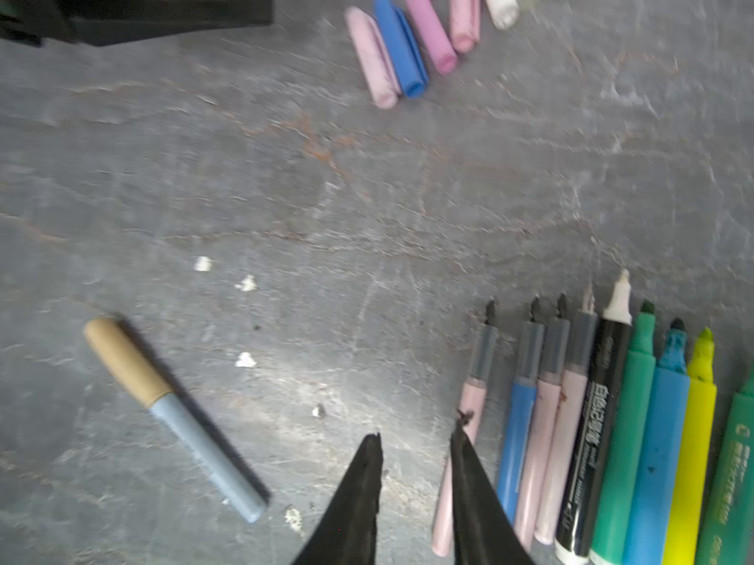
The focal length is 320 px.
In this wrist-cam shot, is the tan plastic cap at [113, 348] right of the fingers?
No.

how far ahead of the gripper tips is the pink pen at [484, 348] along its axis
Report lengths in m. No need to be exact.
0.08 meters.

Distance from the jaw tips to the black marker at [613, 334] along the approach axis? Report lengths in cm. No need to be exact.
7 centimeters.

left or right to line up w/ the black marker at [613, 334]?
Right.

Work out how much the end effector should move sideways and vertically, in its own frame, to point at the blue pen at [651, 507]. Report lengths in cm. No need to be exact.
Right 11 centimeters, down 7 centimeters.

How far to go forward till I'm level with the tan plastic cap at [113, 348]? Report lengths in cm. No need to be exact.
8 centimeters.

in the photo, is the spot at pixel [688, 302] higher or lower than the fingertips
Higher.

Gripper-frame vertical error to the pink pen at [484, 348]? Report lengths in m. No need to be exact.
Down 0.03 meters.

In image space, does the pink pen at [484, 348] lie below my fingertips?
No.

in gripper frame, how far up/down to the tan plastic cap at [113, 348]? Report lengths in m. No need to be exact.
Down 0.03 meters.

